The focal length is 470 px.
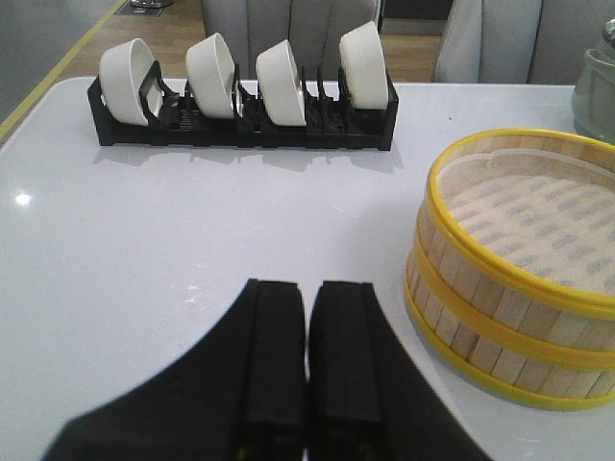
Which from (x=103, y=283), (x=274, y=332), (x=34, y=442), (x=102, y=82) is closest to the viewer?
(x=274, y=332)

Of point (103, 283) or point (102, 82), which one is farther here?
point (102, 82)

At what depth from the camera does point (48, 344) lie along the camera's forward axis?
15.76 inches

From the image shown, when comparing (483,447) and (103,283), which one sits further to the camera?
(103,283)

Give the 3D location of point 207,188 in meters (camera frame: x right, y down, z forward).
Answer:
(-0.125, -0.025, 0.581)

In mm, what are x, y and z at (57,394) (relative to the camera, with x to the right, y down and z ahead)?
(-193, 143, 366)

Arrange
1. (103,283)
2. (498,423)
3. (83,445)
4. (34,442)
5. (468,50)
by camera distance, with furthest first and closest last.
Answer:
1. (468,50)
2. (103,283)
3. (498,423)
4. (34,442)
5. (83,445)

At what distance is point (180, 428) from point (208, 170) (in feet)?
1.850

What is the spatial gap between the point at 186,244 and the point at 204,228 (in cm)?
3.1

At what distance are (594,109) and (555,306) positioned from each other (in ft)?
1.659

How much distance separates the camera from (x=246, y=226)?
1.742 feet

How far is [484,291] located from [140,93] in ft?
1.609

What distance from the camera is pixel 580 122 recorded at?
0.729 metres

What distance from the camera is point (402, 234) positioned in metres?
0.532

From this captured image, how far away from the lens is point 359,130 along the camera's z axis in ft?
2.183

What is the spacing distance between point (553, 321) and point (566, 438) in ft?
0.359

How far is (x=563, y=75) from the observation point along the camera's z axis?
1019 mm

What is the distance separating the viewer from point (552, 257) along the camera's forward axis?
38.0 centimetres

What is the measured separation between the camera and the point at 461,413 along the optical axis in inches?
14.62

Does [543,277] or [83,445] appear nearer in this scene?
[83,445]

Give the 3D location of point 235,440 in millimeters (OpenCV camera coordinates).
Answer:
(-10, 33, 67)

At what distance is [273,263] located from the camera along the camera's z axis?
0.486 meters

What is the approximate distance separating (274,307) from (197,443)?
0.040m
